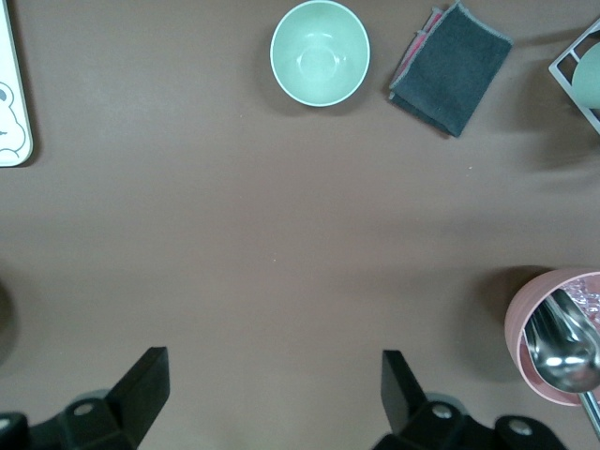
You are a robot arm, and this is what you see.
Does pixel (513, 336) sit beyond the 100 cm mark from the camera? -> no
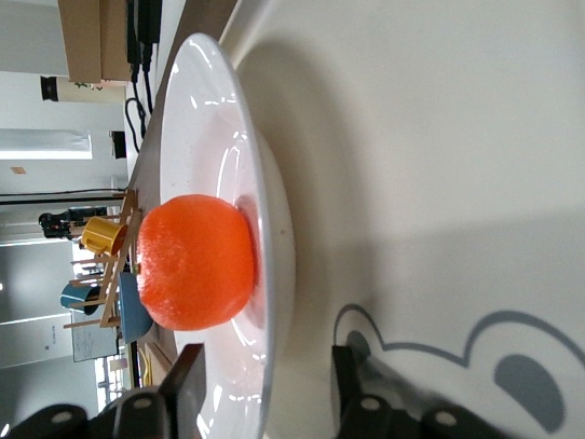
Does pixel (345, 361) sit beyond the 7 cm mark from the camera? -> yes
